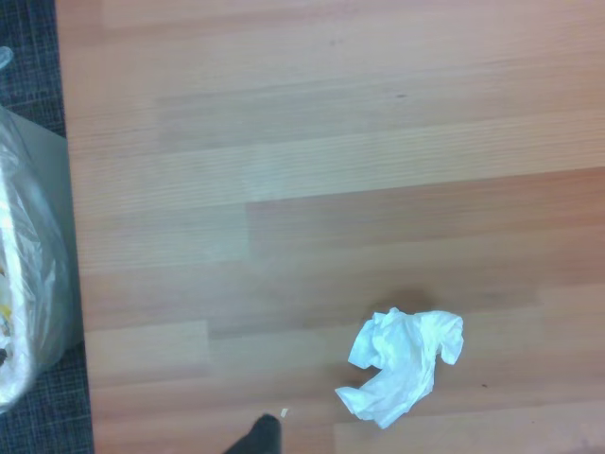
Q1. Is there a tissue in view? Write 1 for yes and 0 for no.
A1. 1

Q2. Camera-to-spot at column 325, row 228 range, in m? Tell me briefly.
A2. I'd estimate 0.403m.

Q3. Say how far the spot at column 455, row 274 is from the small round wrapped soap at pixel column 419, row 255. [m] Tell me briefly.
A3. This photo doesn't show any small round wrapped soap.

